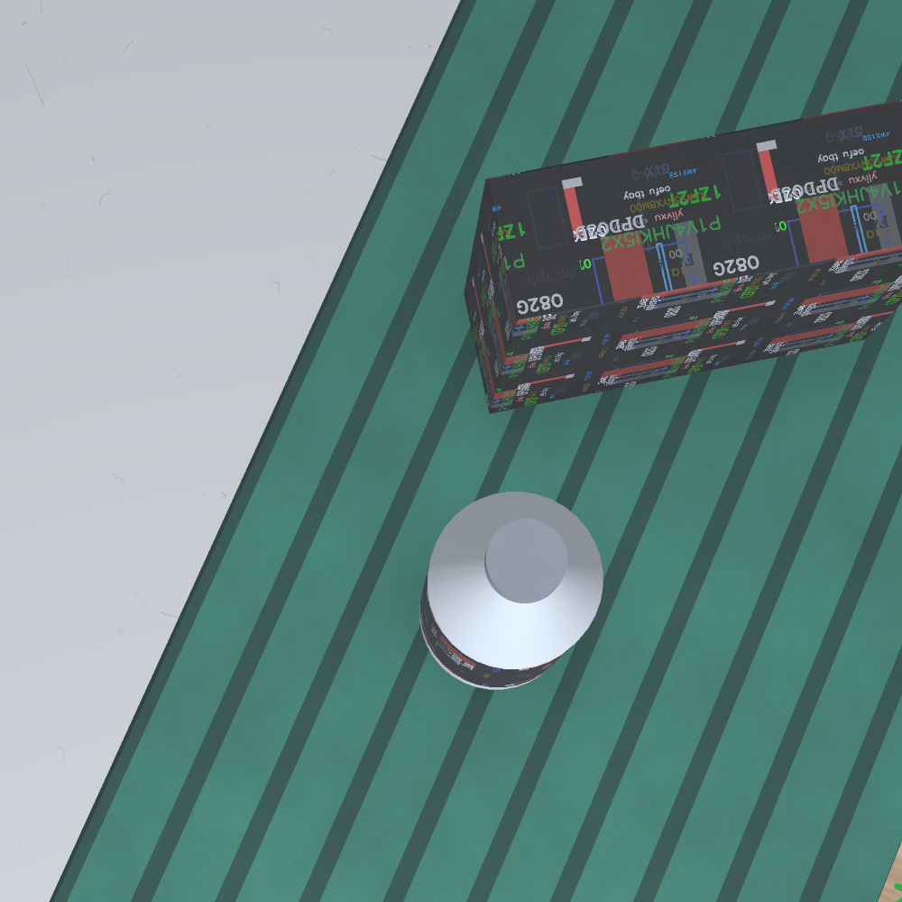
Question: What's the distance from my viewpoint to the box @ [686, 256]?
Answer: 36.0 inches

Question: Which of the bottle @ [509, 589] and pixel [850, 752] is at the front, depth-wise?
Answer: the bottle @ [509, 589]

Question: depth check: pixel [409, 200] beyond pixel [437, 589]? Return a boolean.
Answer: true

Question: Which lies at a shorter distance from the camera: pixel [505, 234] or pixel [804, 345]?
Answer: pixel [505, 234]

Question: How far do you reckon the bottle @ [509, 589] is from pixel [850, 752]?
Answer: 10.5 inches

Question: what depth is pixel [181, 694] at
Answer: 42.2 inches

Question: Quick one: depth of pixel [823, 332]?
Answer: 42.0 inches

